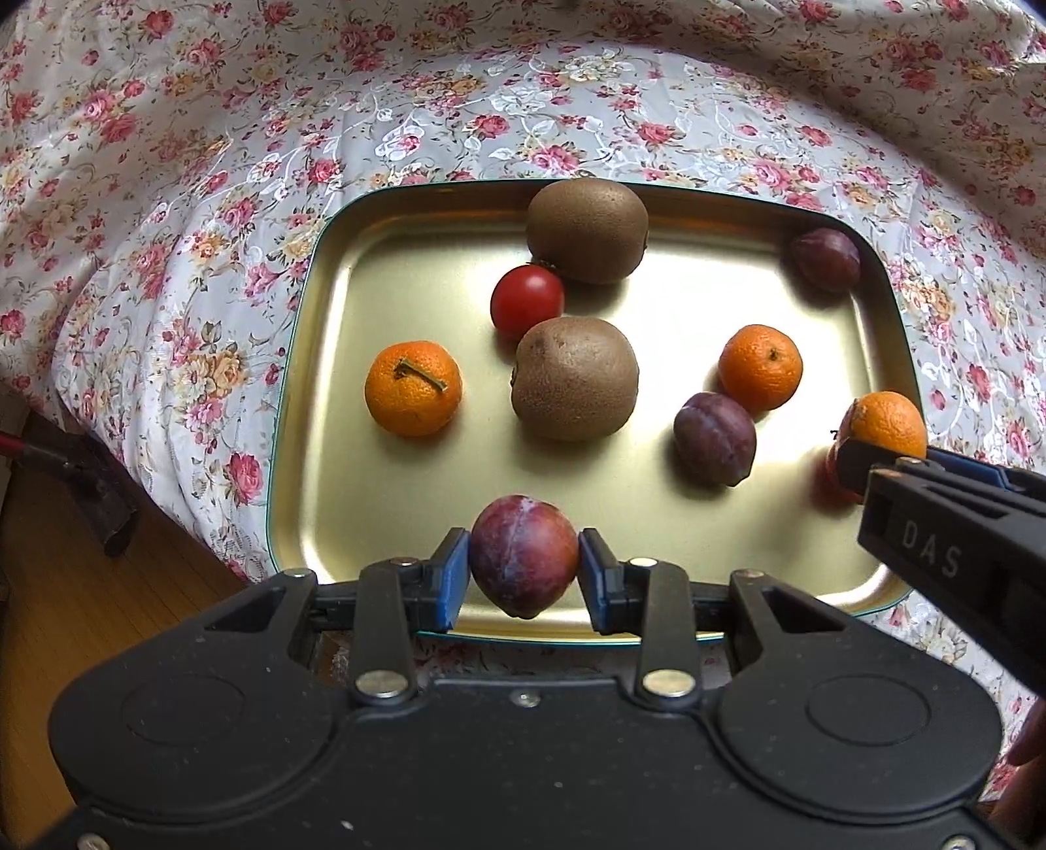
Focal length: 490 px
Prompt: If I tell a helper to swap the dark purple round plum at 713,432 with the orange at 412,391, in which direction would they carry the orange at 412,391 across the image, left or right?
Response: Right

Prompt: If the orange at 412,391 were moved to the other side of the dark purple round plum, which way would it travel in the picture, left or right?
Response: Right

Prompt: Would rotating the camera to the left push the floral cloth at 180,154 further from the centre of view?
Response: No

Prompt: Suppose the floral cloth at 180,154 gets flicked horizontally so it crosses the whole picture before leaving. Does it go right or left?
Response: Right

